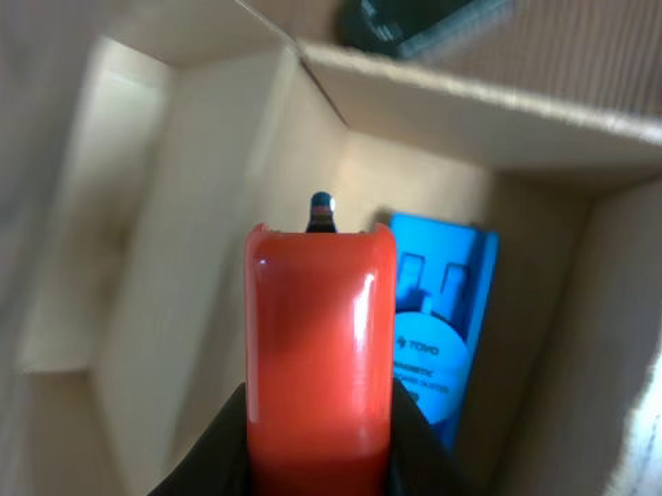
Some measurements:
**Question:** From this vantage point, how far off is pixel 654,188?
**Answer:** About 16.3 cm from the camera.

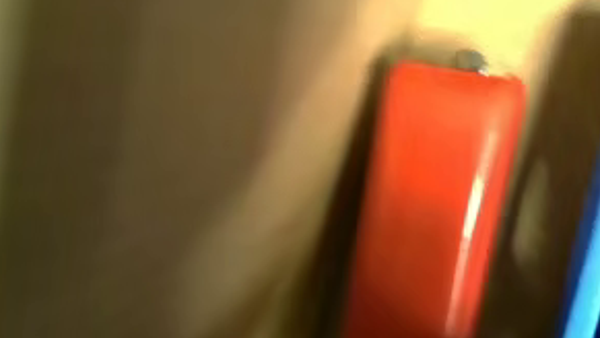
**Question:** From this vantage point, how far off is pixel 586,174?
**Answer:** About 12.3 cm from the camera.

